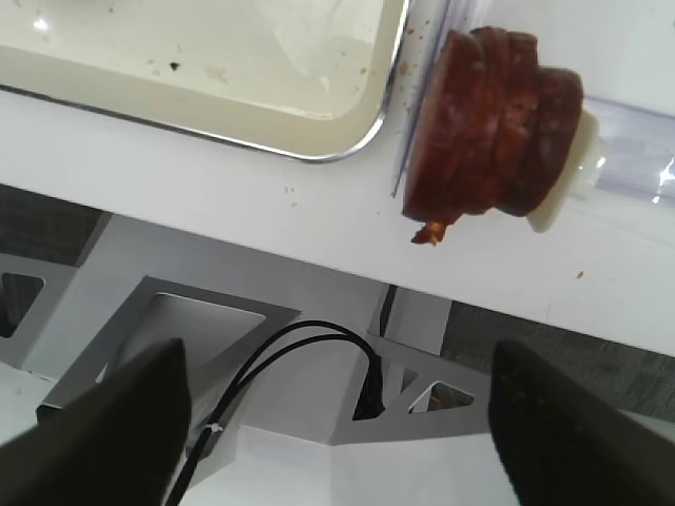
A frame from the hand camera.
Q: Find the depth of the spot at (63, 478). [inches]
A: 2.8 inches
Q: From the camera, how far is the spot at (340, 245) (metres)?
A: 0.246 metres
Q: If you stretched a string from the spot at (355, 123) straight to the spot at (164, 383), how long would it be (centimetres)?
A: 13.2 centimetres
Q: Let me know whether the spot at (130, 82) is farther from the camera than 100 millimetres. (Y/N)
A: Y
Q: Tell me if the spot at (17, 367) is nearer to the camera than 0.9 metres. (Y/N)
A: Y
